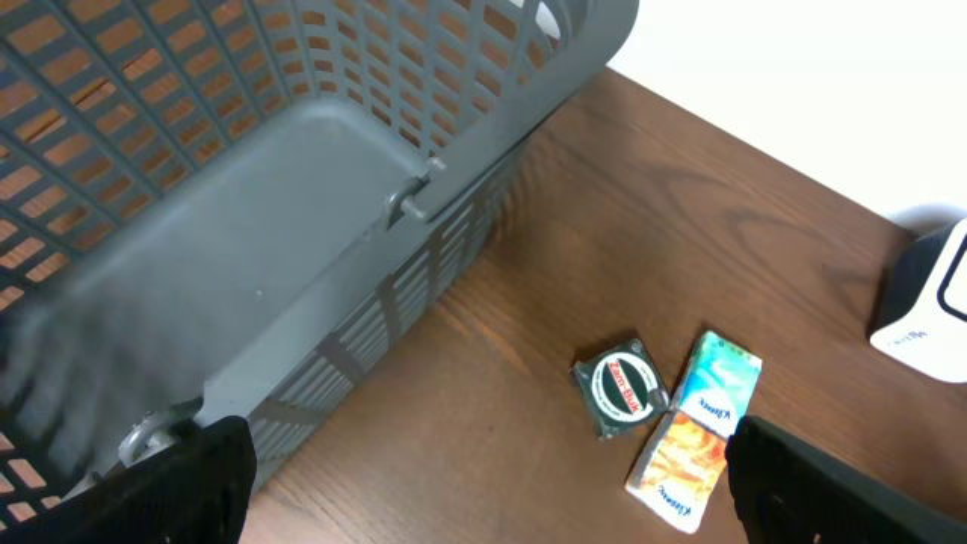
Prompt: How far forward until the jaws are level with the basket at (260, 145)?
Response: approx. 383 mm

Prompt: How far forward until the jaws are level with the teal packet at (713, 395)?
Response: approx. 243 mm

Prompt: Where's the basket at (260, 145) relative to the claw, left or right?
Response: left

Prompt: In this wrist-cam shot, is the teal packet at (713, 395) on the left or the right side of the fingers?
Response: right

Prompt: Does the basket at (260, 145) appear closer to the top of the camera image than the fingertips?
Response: yes

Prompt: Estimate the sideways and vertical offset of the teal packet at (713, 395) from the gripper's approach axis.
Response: right: 184 mm; down: 192 mm

